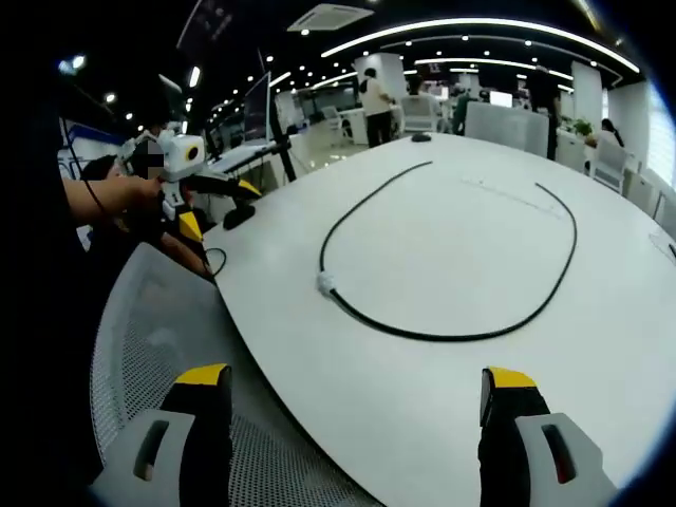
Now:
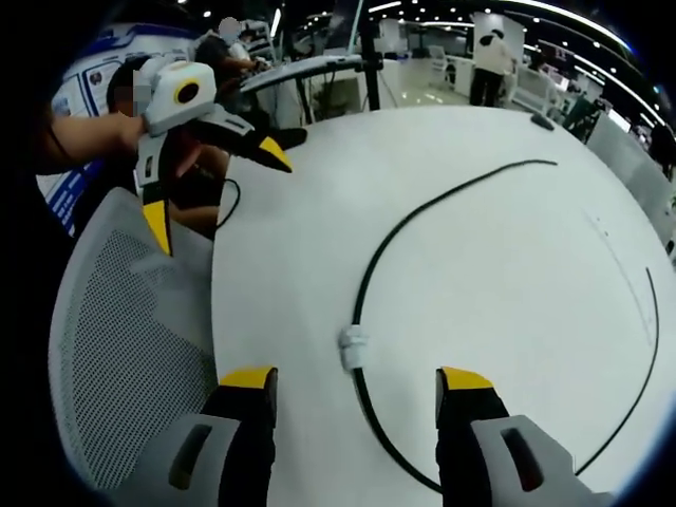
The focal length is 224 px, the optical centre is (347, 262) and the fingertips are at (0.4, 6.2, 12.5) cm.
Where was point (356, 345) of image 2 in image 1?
[327, 278]
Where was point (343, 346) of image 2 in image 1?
[320, 284]
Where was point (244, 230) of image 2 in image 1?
[237, 270]
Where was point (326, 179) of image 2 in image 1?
[276, 231]
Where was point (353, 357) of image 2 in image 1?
[327, 283]
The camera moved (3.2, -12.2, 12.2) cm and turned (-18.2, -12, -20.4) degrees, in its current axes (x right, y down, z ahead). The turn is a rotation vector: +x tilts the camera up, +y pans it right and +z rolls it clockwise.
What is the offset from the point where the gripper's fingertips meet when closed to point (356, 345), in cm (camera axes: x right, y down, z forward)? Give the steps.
Same point in image 1: (327, 278)
Lens distortion: small
Without the rotation = (327, 278) rotated by (18.2, 12, 20.4) degrees = (382, 207)
Disparity in y = 207 - 345 = -138 px
Pixels from centre = 207 - 262 = -55 px
Depth = (focal length · move down - pixels from centre · move ahead) / disparity = (224 · (-12.2) - (-55) · 12.2) / (-138) = (-2732.8 - (-671)) / (-138) = -2061.8 / (-138) = 14.9 cm
Right of the camera ≈ 0.6 cm
Down from the camera ≈ 5.8 cm
From the fingertips = (right, down, depth) - fingertips = (0.6, 5.8, 14.9) - (0.4, 6.2, 12.5) = (0.2, -0.4, 2.4) cm
Would the fingertips close on that exact spot? no
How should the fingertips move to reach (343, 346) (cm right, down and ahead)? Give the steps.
Same point in image 1: (320, 284)
Lens distortion: small
Without the rotation = (320, 284) rotated by (18.2, 12, 20.4) degrees = (373, 211)
Disparity in y = 211 - 346 = -135 px
Pixels from centre = 211 - 262 = -51 px
Depth = (focal length · move down - pixels from centre · move ahead) / disparity = (224 · (-12.2) - (-51) · 12.2) / (-135) = (-2732.8 - (-622.2)) / (-135) = -2110.6 / (-135) = 15.6 cm
Right of the camera ≈ -0.3 cm
Down from the camera ≈ 6.2 cm
From the fingertips = (right, down, depth) - fingertips = (-0.3, 6.2, 15.6) - (0.4, 6.2, 12.5) = (-0.7, 0.0, 3.1) cm
Would the fingertips close on that exact spot? no
